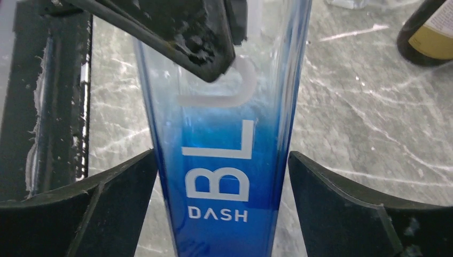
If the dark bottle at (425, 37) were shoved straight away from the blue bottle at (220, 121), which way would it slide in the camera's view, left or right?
right
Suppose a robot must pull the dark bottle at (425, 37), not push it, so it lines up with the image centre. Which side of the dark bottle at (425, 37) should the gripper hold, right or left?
left
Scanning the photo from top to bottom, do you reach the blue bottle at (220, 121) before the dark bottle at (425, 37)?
no
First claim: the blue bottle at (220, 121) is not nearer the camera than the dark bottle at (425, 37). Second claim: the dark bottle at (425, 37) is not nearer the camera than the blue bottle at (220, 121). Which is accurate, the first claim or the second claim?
the second claim
